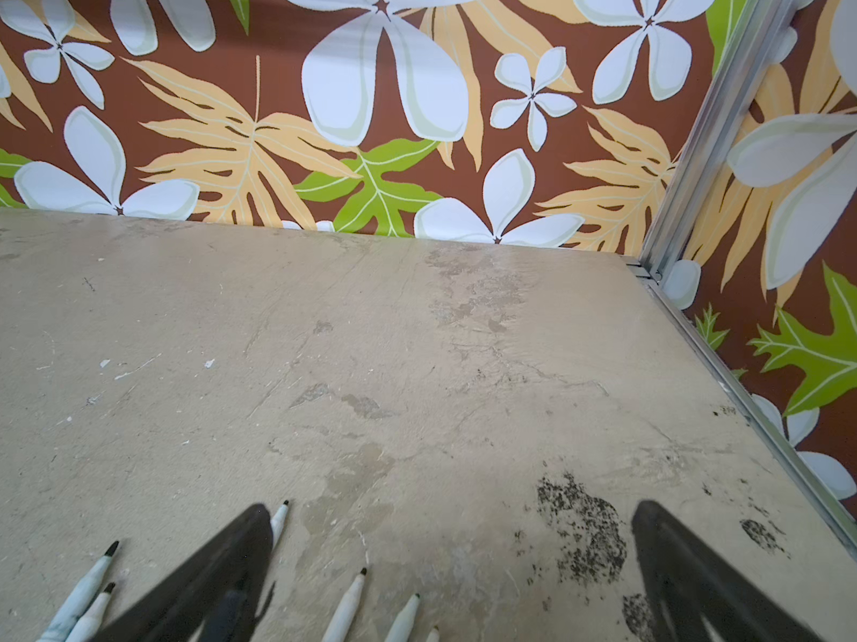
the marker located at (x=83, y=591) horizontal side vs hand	left
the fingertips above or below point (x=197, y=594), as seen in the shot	above
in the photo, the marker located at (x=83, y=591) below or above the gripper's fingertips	below
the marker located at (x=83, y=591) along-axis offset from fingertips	3.1 cm
